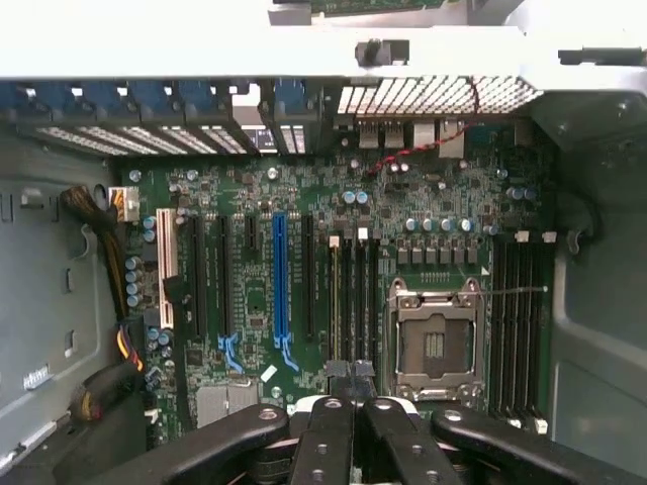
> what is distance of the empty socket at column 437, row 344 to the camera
~30cm
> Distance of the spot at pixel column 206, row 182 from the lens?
~29cm
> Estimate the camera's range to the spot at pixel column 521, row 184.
~30cm
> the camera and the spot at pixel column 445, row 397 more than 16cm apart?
yep
